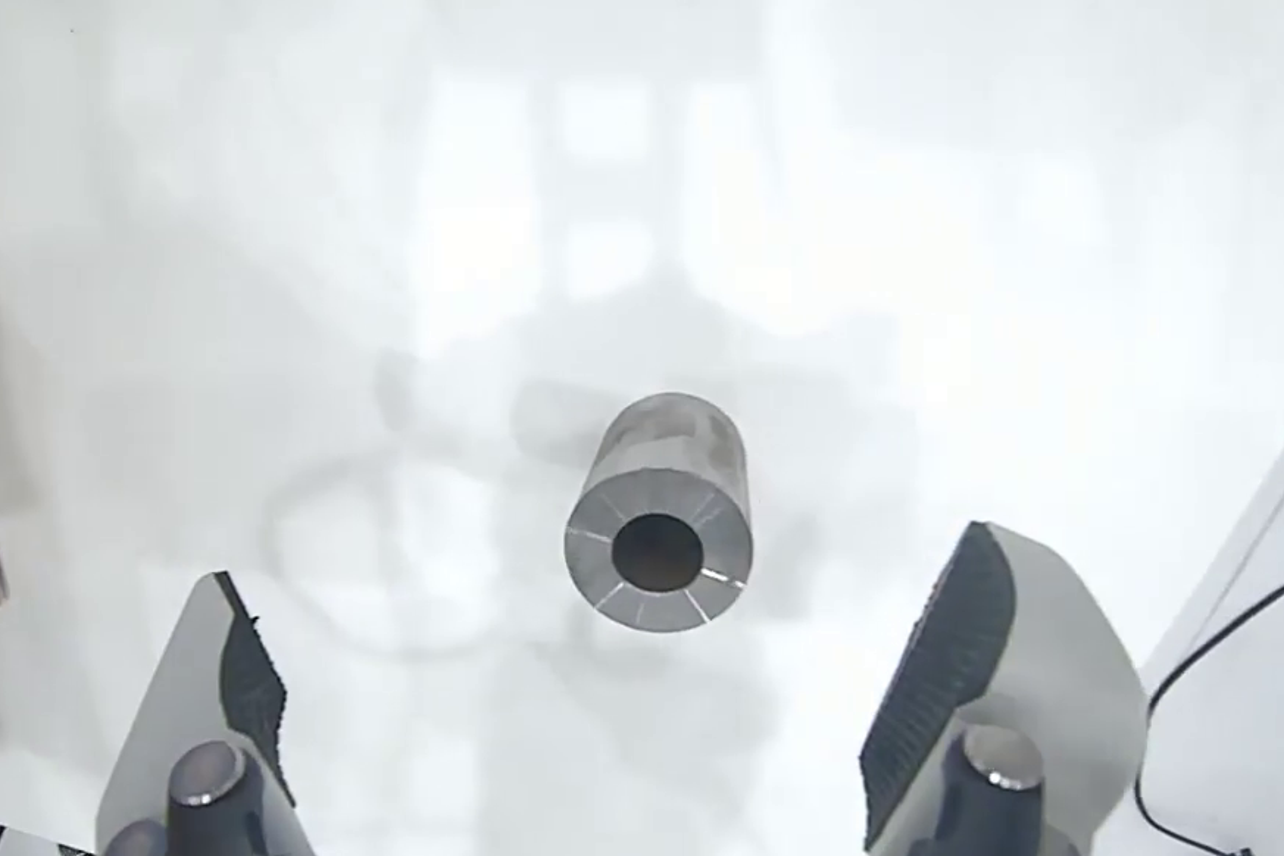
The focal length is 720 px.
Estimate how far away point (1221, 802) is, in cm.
87.8
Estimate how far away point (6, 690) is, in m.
0.265
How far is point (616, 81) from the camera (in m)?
0.150
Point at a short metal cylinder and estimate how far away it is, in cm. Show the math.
Location: (665, 490)
Edge pixels: (571, 513), (749, 513)
Size in pixels = 749 − 571 = 178 px
True size ≈ 3.5 cm
Distance = focal length × true size ÷ size in pixels = 720 × 3.5 ÷ 178 = 14.2 cm
